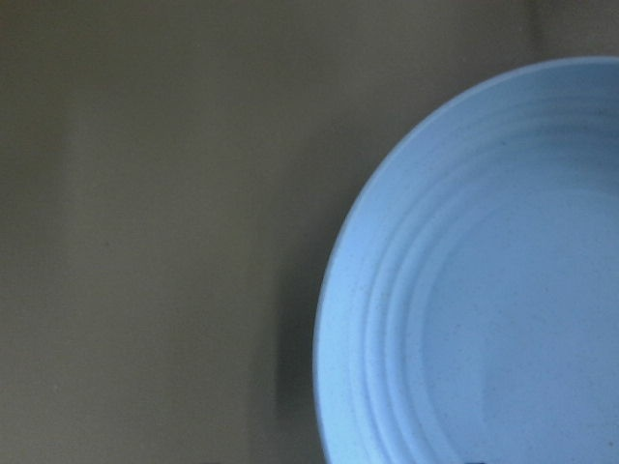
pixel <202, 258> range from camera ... 7.2 in
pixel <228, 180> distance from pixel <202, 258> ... 1.3 in
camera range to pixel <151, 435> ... 6.9 in
